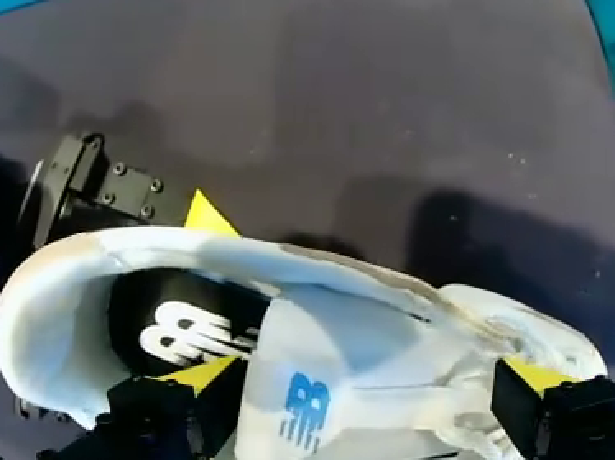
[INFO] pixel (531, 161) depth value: 8.2 inches
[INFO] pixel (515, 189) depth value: 8.0 inches
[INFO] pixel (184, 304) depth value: 5.5 inches
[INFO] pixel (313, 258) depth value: 3.6 inches
